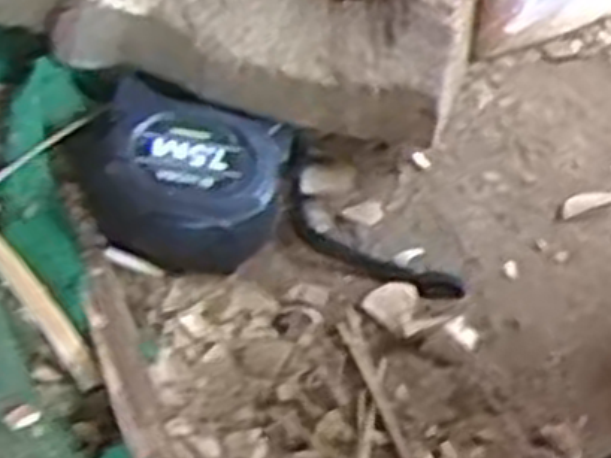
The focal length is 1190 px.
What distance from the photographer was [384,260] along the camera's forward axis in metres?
0.536

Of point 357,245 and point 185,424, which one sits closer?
point 185,424

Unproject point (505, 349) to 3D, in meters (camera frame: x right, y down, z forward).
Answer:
(0.085, 0.051, 0.498)

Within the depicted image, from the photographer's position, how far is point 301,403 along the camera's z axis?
48.3 centimetres

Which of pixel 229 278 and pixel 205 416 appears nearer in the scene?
pixel 205 416

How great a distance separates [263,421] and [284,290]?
0.229ft

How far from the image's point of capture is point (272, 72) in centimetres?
55.0

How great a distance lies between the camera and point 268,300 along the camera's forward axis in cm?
52.2

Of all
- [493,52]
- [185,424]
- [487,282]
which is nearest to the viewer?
[185,424]

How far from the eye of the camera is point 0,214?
0.510 m

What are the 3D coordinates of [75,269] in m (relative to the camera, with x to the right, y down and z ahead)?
(-0.096, 0.017, 0.505)

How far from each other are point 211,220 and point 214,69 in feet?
0.270

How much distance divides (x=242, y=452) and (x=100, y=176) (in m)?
0.133

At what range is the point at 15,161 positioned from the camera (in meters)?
0.522

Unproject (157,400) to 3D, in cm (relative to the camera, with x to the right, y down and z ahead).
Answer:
(-5.8, 6.8, 47.4)

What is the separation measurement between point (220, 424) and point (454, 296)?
4.64 inches

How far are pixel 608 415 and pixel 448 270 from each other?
0.317ft

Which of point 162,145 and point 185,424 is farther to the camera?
point 162,145

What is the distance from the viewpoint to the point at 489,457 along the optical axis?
0.463m

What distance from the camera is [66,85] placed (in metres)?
0.562

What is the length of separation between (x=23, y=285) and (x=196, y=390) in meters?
0.082

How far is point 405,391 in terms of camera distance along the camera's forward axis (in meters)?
0.487

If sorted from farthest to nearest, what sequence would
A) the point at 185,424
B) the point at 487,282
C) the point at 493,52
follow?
the point at 493,52 > the point at 487,282 > the point at 185,424
